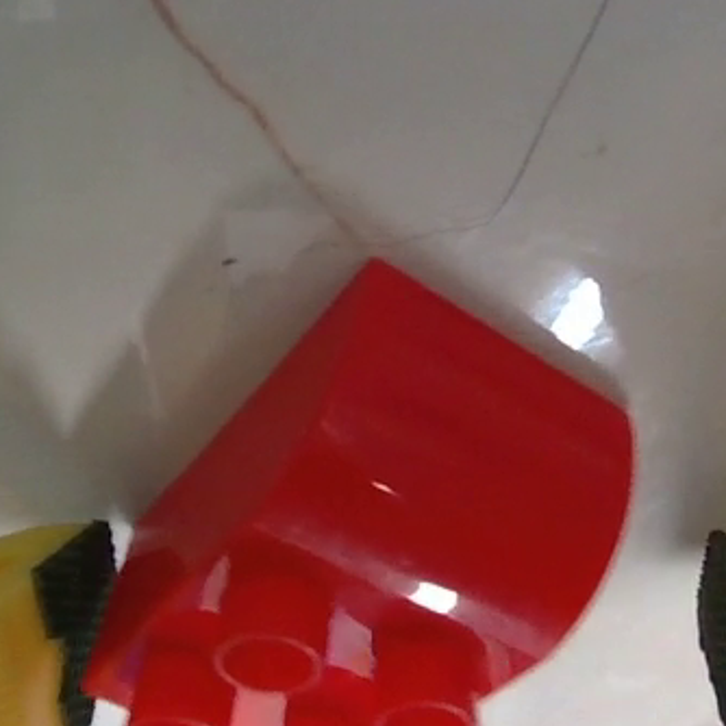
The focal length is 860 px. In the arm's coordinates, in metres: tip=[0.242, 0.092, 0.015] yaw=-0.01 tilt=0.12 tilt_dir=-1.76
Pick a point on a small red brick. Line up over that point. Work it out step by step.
Small red brick: at (372, 505)
Where the gripper would land: (412, 570)
Offset right in the image ≈ -0.003 m
Offset up in the image ≈ 0.027 m
Image right, in the arm's axes = (cos(yaw), sin(yaw)) = (cos(-0.01), sin(-0.01)) = (1.000, -0.010)
Image up, in the arm's axes = (-sin(yaw), cos(yaw)) = (0.010, 1.000)
Move = offset right × image right + offset up × image up = -0.003 × (1.000, -0.010) + 0.027 × (0.010, 1.000) = (-0.003, 0.027) m
Target = tip + move = (0.242, 0.092) + (-0.003, 0.027) = (0.239, 0.119) m
Distance to move = √((-0.003)² + 0.027²) = 0.027 m
Lined up before the move (within 0.02 m)? 0.027 ≥ 0.02, so no
